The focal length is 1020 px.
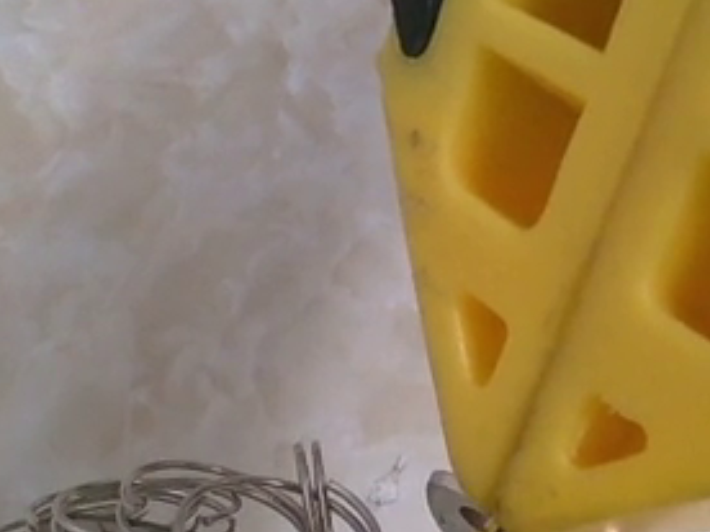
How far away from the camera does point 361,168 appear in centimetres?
32.0

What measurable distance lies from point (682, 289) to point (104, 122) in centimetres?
29.7

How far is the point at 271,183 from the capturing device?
0.317 m

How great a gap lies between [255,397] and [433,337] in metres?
0.199

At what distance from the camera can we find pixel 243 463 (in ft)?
0.854

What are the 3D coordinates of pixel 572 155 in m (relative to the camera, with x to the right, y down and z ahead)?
(0.014, -0.007, 0.067)

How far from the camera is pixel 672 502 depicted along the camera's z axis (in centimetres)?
6.3

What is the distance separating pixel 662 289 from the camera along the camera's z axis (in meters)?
0.062

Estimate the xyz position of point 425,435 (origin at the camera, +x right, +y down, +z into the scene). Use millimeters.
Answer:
(18, 44, 263)

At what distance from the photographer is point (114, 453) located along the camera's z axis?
0.863 feet

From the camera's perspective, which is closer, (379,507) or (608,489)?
(608,489)

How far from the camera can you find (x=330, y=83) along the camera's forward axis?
0.344 m

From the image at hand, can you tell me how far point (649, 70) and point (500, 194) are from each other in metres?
0.018

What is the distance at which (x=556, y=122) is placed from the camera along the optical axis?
0.249ft

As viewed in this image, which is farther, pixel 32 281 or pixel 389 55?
pixel 32 281

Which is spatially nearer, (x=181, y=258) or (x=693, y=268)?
(x=693, y=268)

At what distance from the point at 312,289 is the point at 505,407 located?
0.727 ft

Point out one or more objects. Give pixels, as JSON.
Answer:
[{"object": "keyring", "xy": [160, 517]}]
